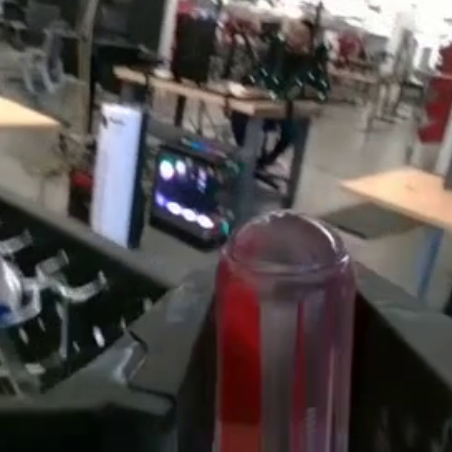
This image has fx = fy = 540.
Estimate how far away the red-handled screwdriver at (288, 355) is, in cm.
8.8
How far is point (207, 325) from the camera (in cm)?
8.3
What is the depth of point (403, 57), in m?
4.89
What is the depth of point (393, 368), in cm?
7.3
